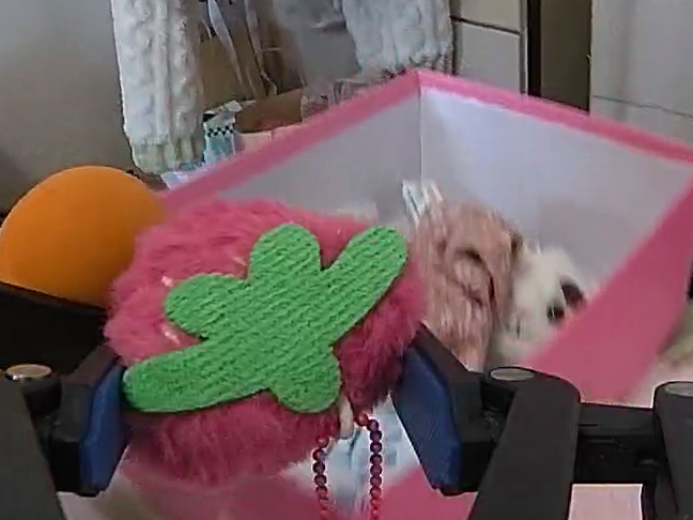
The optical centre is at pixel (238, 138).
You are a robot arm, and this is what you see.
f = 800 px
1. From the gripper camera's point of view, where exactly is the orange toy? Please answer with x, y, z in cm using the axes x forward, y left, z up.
(17.6, 4.3, -1.4)
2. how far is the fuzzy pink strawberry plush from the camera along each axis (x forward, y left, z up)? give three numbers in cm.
(12.4, 0.0, -2.9)
